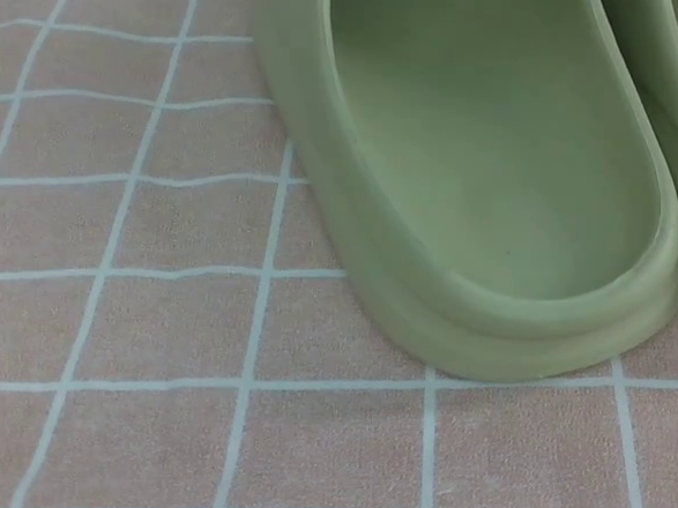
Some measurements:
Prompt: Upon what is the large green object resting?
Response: The green object is resting on a pinkish surface with a grid pattern.

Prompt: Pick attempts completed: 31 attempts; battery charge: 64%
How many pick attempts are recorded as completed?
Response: A total of 31 attempts are recorded as completed.

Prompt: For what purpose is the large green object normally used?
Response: Wearing on the foot

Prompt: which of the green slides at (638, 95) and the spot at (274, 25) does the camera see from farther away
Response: spot at (274, 25)

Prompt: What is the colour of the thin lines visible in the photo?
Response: White or very pale

